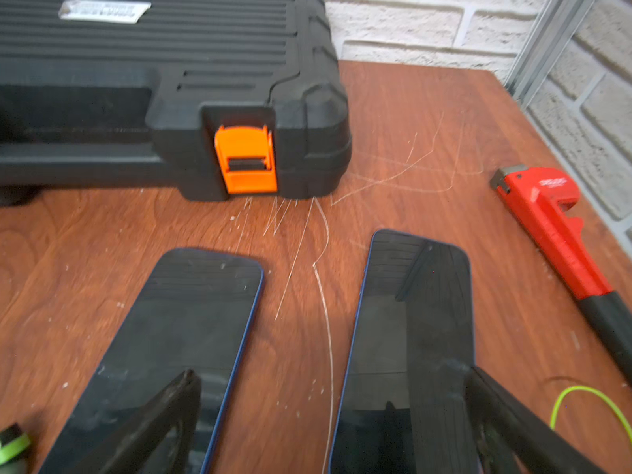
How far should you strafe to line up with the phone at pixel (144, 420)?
Left: 44 mm
